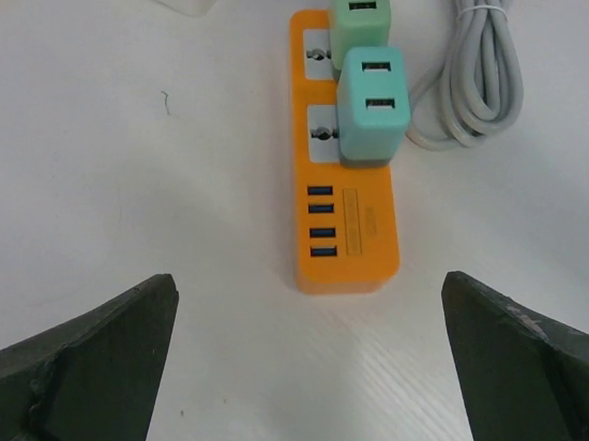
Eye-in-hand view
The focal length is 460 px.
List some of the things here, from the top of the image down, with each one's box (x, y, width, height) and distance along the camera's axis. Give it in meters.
1. orange power strip: [290, 10, 109, 284]; 0.219 m
2. teal plug adapter: [337, 47, 74, 120]; 0.191 m

